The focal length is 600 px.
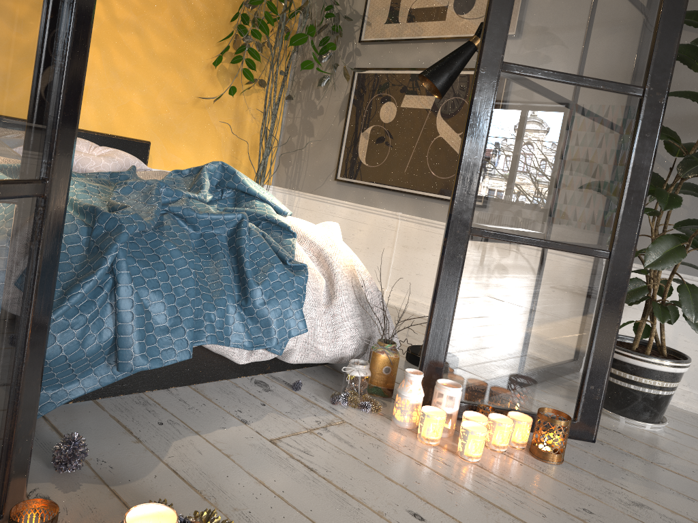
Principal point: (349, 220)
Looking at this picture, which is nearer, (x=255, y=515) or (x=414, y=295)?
(x=255, y=515)

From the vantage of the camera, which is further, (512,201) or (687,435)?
(687,435)

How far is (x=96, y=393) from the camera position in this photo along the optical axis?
175 cm

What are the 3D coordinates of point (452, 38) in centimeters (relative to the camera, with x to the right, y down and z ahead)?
(64, -112, 372)

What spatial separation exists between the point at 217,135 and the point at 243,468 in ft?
10.5

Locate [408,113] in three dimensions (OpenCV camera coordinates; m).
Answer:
(0.39, -0.70, 3.92)

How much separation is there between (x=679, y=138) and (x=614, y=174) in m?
0.60

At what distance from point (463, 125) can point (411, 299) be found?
113 cm

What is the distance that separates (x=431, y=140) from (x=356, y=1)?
1298 mm

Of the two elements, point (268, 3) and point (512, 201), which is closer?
point (512, 201)

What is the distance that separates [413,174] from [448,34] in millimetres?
896

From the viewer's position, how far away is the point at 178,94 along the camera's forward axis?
4.12 m

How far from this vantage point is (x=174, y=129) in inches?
163

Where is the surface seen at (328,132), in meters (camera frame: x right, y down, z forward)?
(-0.15, -0.65, 4.45)

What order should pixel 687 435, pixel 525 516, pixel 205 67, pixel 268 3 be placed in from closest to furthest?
pixel 525 516 → pixel 687 435 → pixel 268 3 → pixel 205 67

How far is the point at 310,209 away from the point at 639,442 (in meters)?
2.83

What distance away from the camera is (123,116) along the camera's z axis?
3.87m

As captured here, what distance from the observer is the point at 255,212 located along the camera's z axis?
2339 millimetres

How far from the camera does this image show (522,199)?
2.03 meters

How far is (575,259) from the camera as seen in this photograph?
204 centimetres

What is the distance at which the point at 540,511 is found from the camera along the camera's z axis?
156cm

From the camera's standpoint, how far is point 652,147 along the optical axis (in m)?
2.01

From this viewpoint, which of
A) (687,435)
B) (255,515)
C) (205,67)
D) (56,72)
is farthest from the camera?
(205,67)
